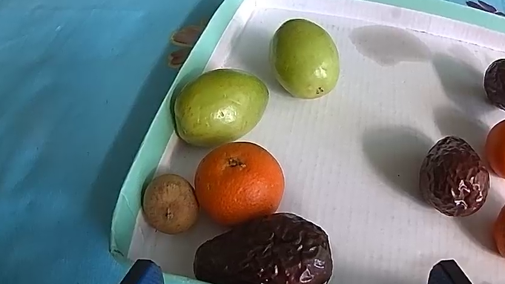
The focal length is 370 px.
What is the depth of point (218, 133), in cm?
17.5
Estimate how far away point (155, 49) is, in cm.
24.8
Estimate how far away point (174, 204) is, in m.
0.154
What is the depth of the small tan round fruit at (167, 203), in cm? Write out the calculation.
Physical size ≈ 2.7 cm
Edges: (159, 174), (177, 233)
Size in pixels = √((177 − 159)² + (233 − 174)²) = 62 px
Distance from the camera = focal length × physical size ÷ size in pixels = 370 × 2.7 ÷ 62 = 16.1 cm
